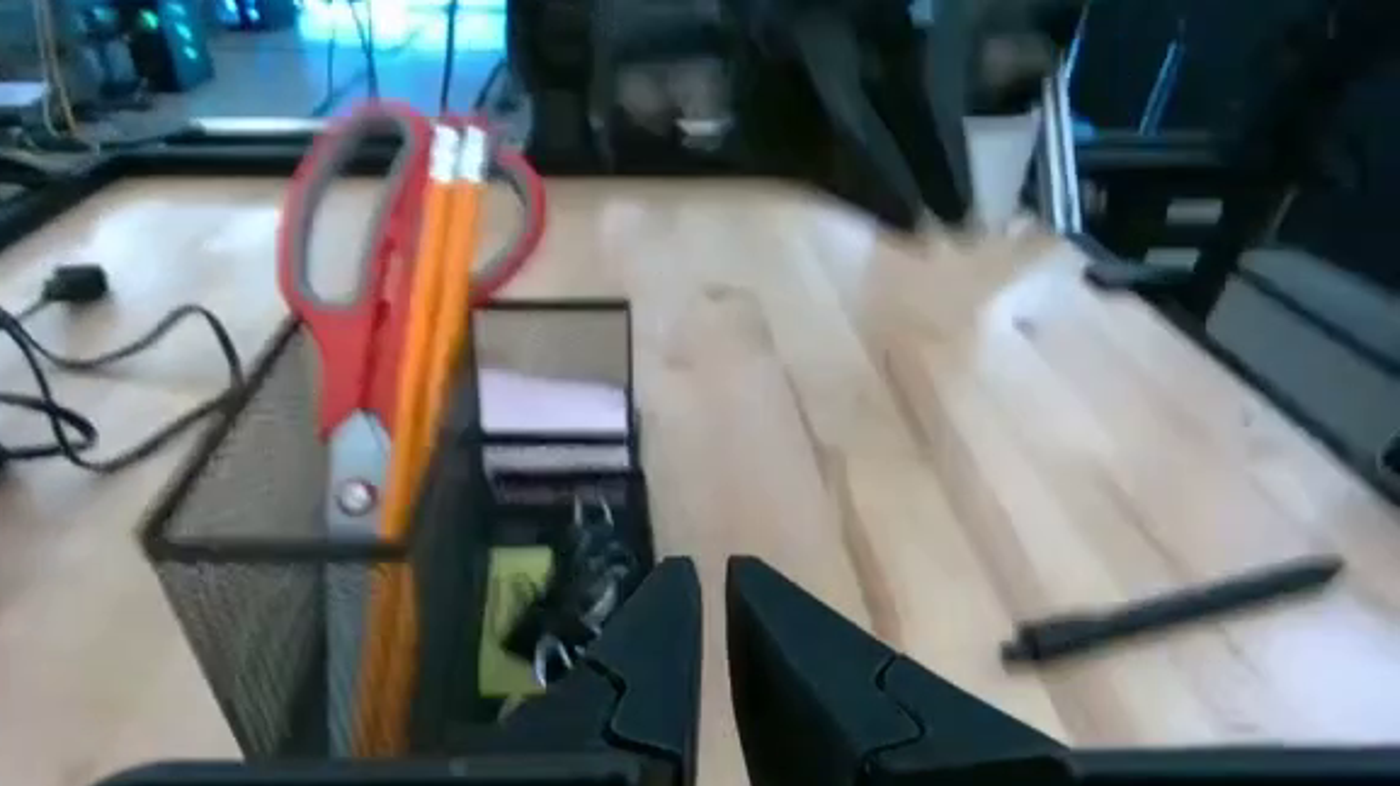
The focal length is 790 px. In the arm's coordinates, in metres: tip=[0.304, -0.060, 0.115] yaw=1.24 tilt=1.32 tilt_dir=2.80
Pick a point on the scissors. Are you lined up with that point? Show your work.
Scissors: pixel (357, 323)
Where the gripper would land if it went straight down: below the image
Gap right in the image ≈ -0.085 m
Gap up in the image ≈ 0.117 m
Image right, in the arm's axes = (cos(yaw), sin(yaw)) = (cos(1.24), sin(1.24)) = (0.325, 0.946)
Image up, in the arm's axes = (-sin(yaw), cos(yaw)) = (-0.946, 0.325)
Move = gap right × image right + gap up × image up = -0.085 × (0.325, 0.946) + 0.117 × (-0.946, 0.325) = (-0.138, -0.042) m
Target = tip + move = (0.304, -0.060) + (-0.138, -0.042) = (0.166, -0.102) m
Length of the move = √((-0.138)² + (-0.042)²) = 0.144 m
Lined up (within 0.02 m)? 0.144 ≥ 0.02, so no
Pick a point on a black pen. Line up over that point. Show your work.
Black pen: pixel (1051, 639)
Where the gripper would land if it went straight down: below the image
Gap right in the image ≈ 0.134 m
Gap up in the image ≈ 0.098 m
Image right, in the arm's axes = (cos(yaw), sin(yaw)) = (cos(1.24), sin(1.24)) = (0.325, 0.946)
Image up, in the arm's axes = (-sin(yaw), cos(yaw)) = (-0.946, 0.325)
Move = gap right × image right + gap up × image up = 0.134 × (0.325, 0.946) + 0.098 × (-0.946, 0.325) = (-0.049, 0.159) m
Target = tip + move = (0.304, -0.060) + (-0.049, 0.159) = (0.255, 0.099) m
Length of the move = √((-0.049)² + 0.159²) = 0.166 m
Already lined up (within 0.02 m)? 0.166 ≥ 0.02, so no
